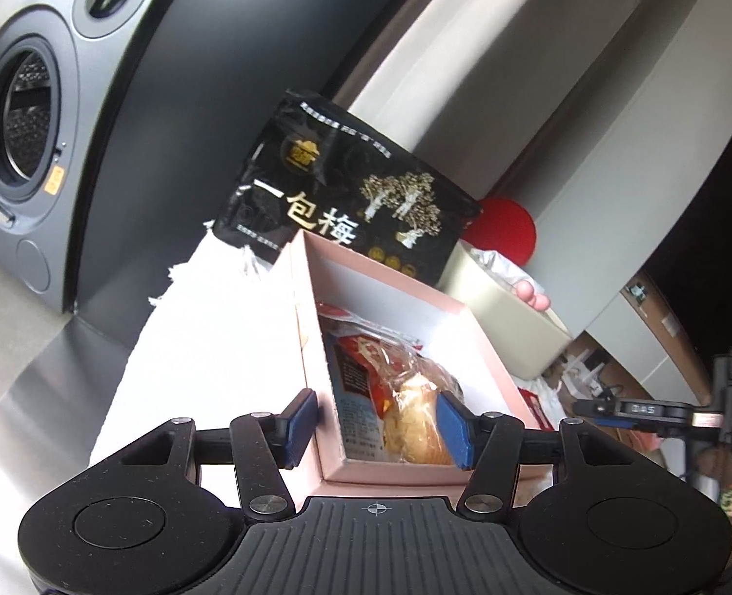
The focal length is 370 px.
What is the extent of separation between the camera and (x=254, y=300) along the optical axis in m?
0.292

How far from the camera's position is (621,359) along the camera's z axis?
4.064ft

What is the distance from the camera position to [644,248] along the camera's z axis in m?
0.979

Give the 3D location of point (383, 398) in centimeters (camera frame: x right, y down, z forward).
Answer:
(1.2, 6.9, 24.3)

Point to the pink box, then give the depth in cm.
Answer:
[404, 300], 34.2 cm

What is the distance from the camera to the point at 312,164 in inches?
12.84

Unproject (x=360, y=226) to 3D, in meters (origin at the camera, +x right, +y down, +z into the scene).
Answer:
(-0.006, -0.071, 0.360)

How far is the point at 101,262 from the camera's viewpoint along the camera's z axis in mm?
605

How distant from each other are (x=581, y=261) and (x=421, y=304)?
0.936 meters

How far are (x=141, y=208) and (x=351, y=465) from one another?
61.6 cm

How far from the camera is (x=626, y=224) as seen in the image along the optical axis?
94.7 cm

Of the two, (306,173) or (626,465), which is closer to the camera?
(626,465)

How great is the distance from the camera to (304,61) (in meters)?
0.420

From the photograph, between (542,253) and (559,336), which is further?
(542,253)

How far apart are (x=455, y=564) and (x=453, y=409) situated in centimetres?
8.0

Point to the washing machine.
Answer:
(23, 134)

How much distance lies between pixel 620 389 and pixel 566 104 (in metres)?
1.596

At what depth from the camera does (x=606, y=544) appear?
40 mm

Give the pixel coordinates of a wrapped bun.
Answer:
(414, 427)

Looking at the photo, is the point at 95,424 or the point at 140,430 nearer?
the point at 140,430

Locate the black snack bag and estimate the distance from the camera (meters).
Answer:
(345, 193), 0.345 meters
